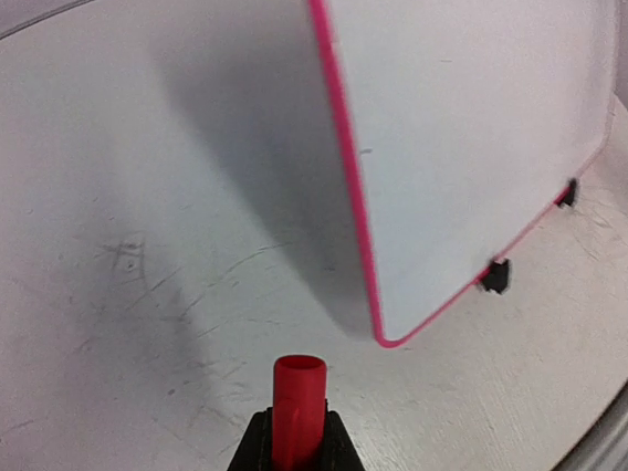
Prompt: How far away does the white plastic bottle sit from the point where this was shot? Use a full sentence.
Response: The camera can't see the white plastic bottle from here.

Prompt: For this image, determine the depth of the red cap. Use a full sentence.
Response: The camera sees the red cap at a depth of 7.2 centimetres.

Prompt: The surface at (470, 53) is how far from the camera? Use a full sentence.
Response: The surface at (470, 53) sits 16.6 centimetres from the camera.

